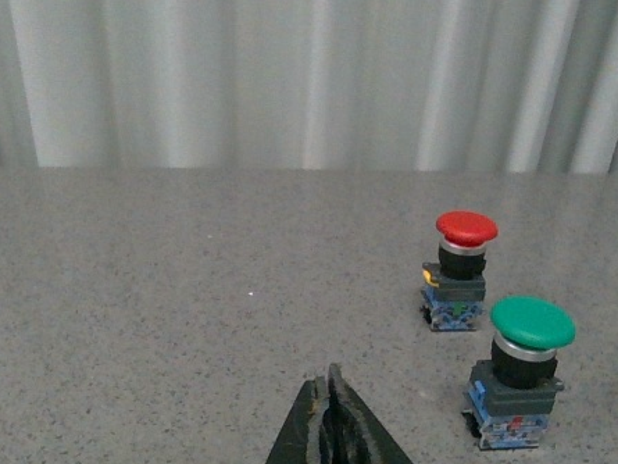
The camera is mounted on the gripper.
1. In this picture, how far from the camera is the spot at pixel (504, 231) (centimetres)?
53.7cm
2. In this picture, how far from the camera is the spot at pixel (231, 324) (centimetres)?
37.7cm
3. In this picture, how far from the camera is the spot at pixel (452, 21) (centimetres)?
62.0cm
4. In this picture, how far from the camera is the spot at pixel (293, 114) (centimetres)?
65.7cm
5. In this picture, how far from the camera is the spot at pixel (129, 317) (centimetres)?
37.8cm
